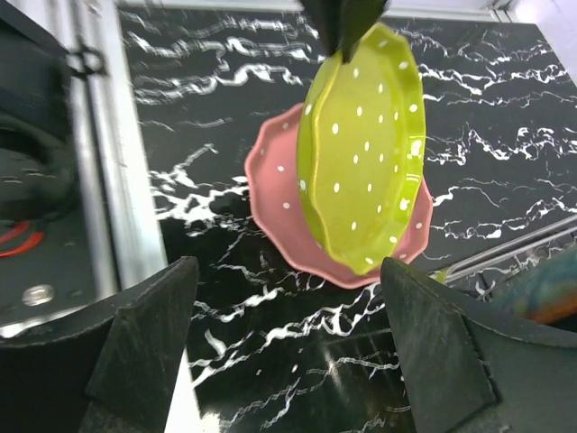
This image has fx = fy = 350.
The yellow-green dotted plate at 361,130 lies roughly 16.9 cm from the fingertips.
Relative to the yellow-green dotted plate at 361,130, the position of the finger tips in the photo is lower.
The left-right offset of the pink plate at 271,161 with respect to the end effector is 1.7 cm to the left.
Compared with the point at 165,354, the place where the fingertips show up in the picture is higher.
